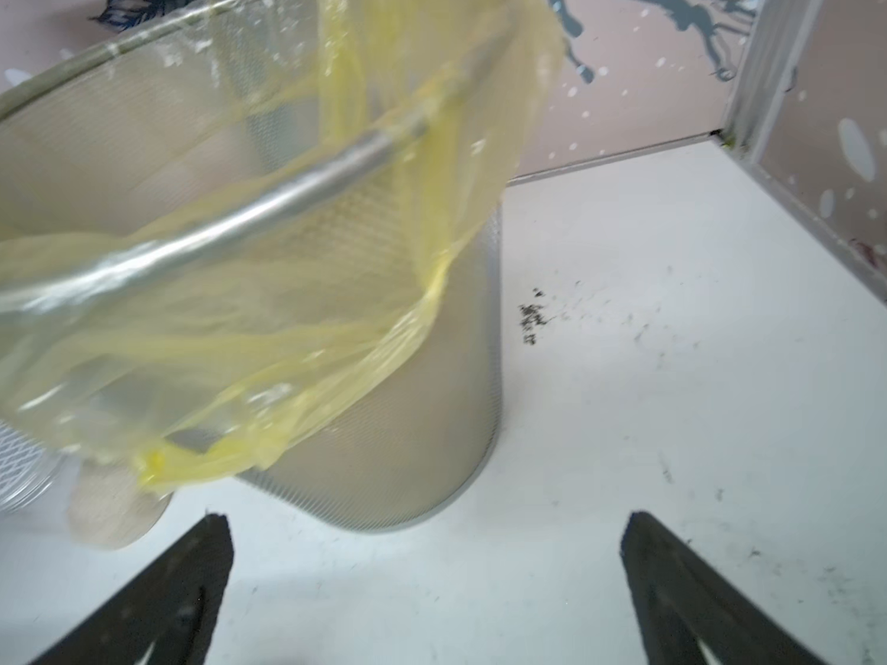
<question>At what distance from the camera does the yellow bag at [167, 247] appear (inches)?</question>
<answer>The depth of the yellow bag is 3 inches.</answer>
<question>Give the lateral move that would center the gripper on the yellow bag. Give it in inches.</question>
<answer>The left/right gap between the gripper fingers and the yellow bag measures 2 inches to the left.</answer>
